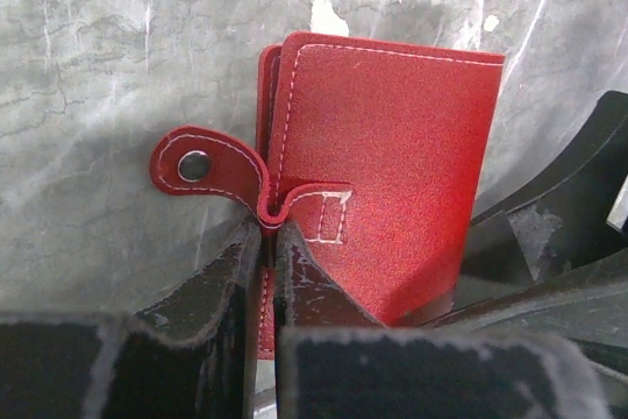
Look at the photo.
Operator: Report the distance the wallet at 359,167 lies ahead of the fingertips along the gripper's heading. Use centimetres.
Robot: 1.4 cm
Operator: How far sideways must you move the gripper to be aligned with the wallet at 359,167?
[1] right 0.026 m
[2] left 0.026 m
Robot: [1]
